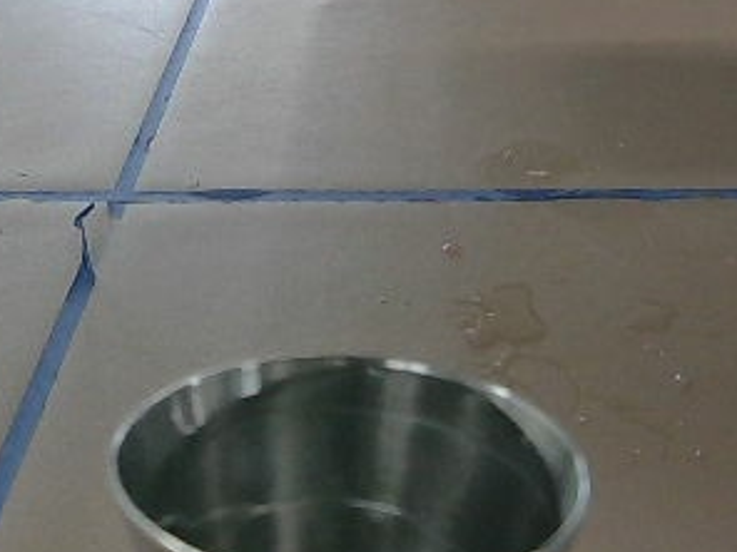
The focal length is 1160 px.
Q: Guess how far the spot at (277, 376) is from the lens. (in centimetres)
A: about 13.8 cm
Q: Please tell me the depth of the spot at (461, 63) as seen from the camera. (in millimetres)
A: about 691 mm
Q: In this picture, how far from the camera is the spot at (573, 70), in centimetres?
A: about 67.6 cm
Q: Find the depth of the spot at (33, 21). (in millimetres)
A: about 772 mm
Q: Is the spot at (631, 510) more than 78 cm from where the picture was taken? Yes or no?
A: no
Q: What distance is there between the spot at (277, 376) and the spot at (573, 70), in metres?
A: about 0.568 m
